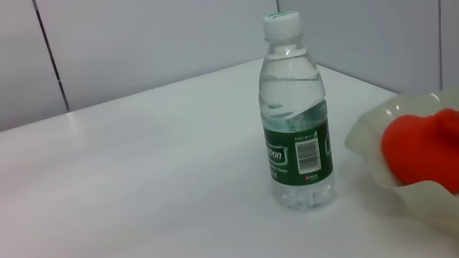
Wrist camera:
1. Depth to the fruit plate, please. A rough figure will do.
378 mm
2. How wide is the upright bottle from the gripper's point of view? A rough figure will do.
59 mm
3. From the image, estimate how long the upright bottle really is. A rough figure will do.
180 mm
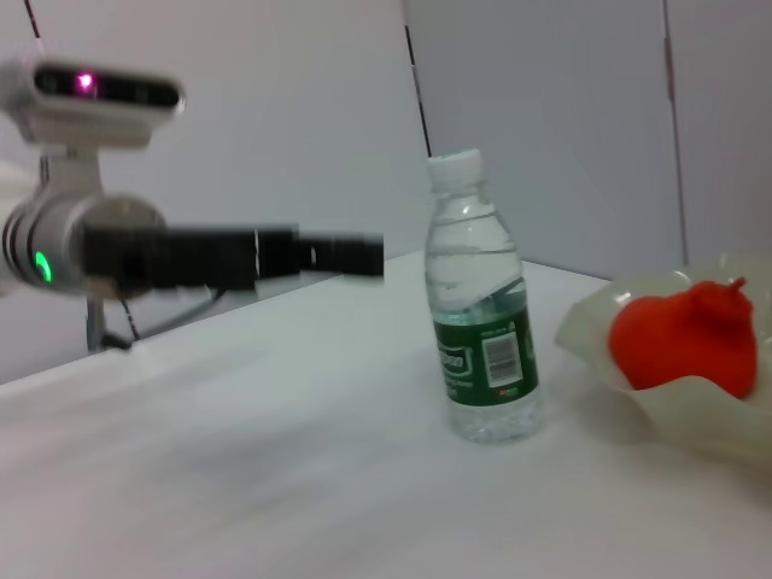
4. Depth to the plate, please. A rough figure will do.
479 mm
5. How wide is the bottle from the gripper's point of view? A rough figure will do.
57 mm
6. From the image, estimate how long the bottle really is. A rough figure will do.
176 mm
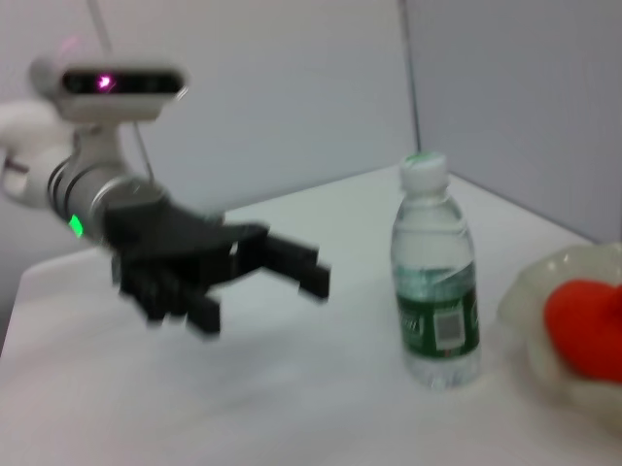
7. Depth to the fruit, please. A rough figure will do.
412 mm
